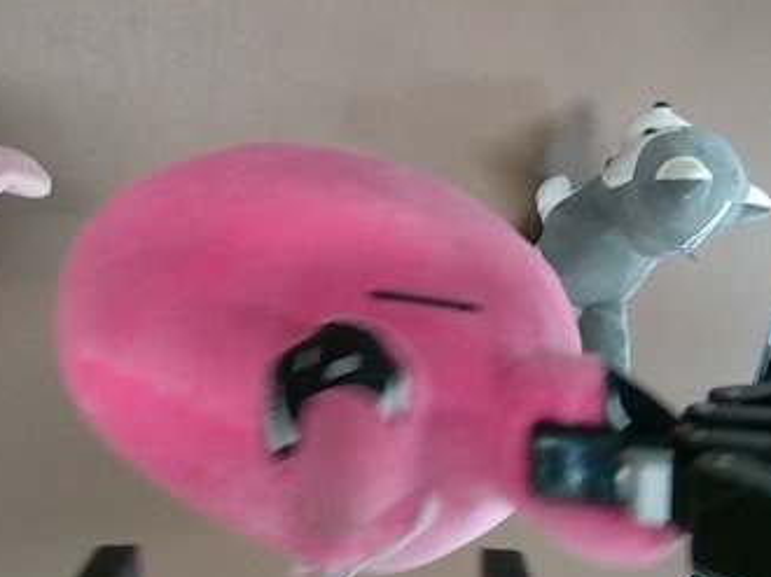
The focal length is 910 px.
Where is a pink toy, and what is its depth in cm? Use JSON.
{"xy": [307, 337], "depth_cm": 32.6}
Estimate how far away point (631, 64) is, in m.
0.866
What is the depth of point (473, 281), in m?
0.338
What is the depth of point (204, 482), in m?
0.345
